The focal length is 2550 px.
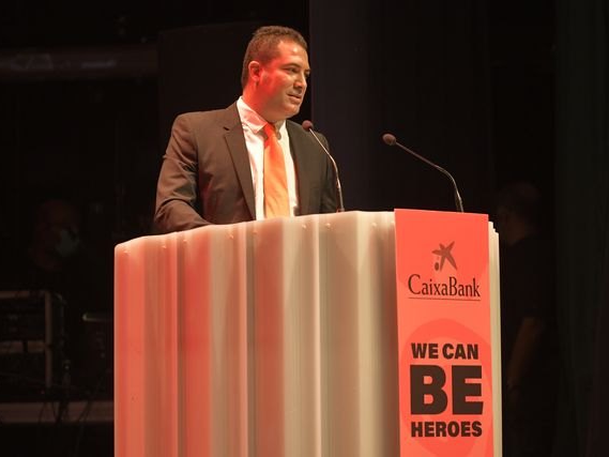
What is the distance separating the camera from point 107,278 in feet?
46.5

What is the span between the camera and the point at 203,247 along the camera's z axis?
18.1 ft

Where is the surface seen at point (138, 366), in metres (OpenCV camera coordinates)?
(-0.39, 0.32, 5.91)

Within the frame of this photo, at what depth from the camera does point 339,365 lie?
17.1 ft

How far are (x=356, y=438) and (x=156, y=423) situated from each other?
31.5 inches

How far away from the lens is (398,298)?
516 cm

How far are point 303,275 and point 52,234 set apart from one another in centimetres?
900

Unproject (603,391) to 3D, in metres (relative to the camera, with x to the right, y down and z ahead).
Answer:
(1.09, 0.60, 9.30)

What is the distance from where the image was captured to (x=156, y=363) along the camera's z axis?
580cm

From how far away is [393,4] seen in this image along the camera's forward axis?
10.7 m

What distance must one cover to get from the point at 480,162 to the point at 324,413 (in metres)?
5.47

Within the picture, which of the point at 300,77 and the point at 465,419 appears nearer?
the point at 465,419

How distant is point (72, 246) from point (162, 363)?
8.39 meters

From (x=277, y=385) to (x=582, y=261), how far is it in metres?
4.70

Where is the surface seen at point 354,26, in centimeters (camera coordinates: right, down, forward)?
(21, -85, 1065)

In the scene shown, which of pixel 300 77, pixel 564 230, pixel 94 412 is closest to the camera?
pixel 300 77

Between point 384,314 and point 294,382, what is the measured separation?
23 cm

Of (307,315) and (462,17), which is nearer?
(307,315)

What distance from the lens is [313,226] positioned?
5.27 meters

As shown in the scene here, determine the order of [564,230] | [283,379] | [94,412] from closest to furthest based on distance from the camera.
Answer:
[283,379]
[564,230]
[94,412]

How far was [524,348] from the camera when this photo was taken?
10194 mm

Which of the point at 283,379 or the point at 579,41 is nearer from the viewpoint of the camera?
the point at 283,379

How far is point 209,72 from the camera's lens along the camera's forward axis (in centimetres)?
1039
